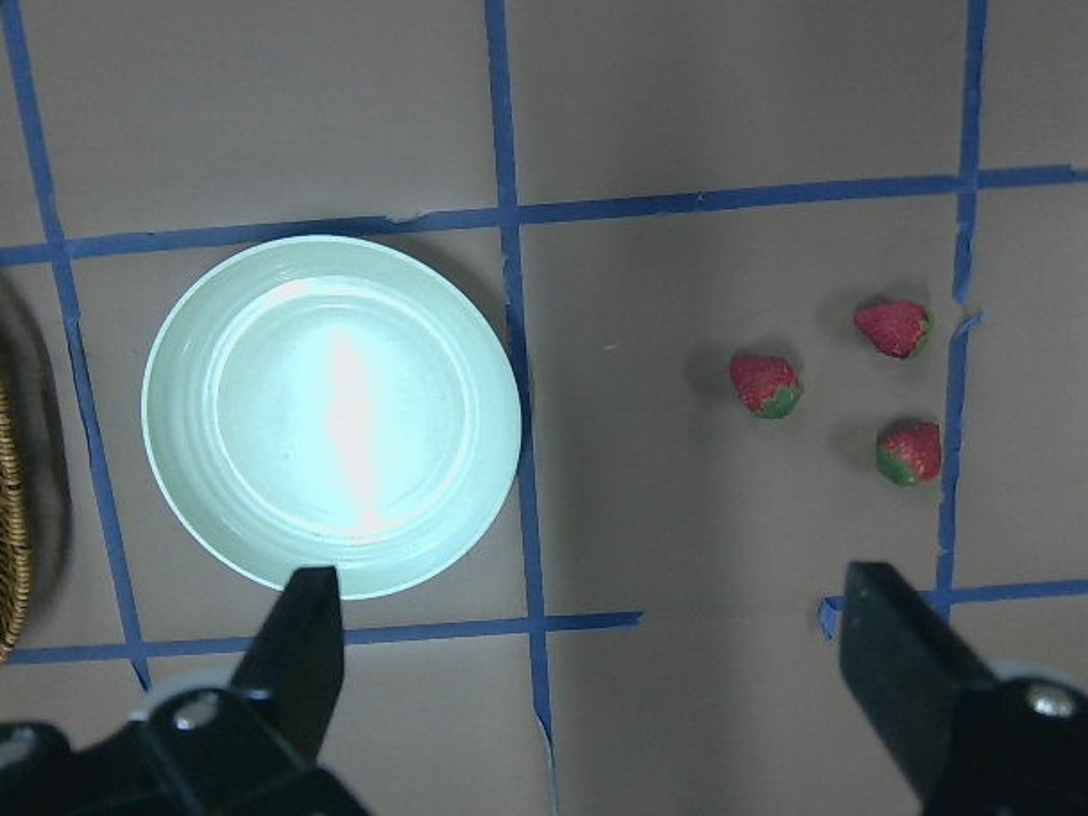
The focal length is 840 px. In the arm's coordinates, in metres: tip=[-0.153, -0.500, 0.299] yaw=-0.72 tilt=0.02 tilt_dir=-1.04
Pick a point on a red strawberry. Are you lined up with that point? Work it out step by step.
Red strawberry: at (768, 385)
Spot straight below the gripper: (551, 337)
Error right in the picture ≈ 0.112 m
Error up in the picture ≈ -0.023 m
Picture right, in the arm's axes = (cos(yaw), sin(yaw)) = (cos(-0.72), sin(-0.72)) = (0.752, -0.659)
Picture up, in the arm's axes = (-sin(yaw), cos(yaw)) = (0.659, 0.752)
Move = error right * picture right + error up * picture up = 0.112 * (0.752, -0.659) + (-0.023) * (0.659, 0.752) = (0.069, -0.091) m
Goal = tip + move = (-0.153, -0.500) + (0.069, -0.091) = (-0.084, -0.591) m
Length of the move = sqrt(0.069^2 + (-0.091)^2) = 0.114 m
Lined up (within 0.02 m)? 0.114 >= 0.02, so no
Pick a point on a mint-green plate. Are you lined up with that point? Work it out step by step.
Mint-green plate: at (330, 399)
Spot straight below the gripper: (551, 337)
Error right in the picture ≈ -0.120 m
Error up in the picture ≈ -0.031 m
Picture right, in the arm's axes = (cos(yaw), sin(yaw)) = (cos(-0.72), sin(-0.72)) = (0.752, -0.659)
Picture up, in the arm's axes = (-sin(yaw), cos(yaw)) = (0.659, 0.752)
Move = error right * picture right + error up * picture up = -0.120 * (0.752, -0.659) + (-0.031) * (0.659, 0.752) = (-0.111, 0.056) m
Goal = tip + move = (-0.153, -0.500) + (-0.111, 0.056) = (-0.264, -0.444) m
Length of the move = sqrt((-0.111)^2 + 0.056^2) = 0.124 m
Lined up (within 0.02 m)? 0.124 >= 0.02, so no
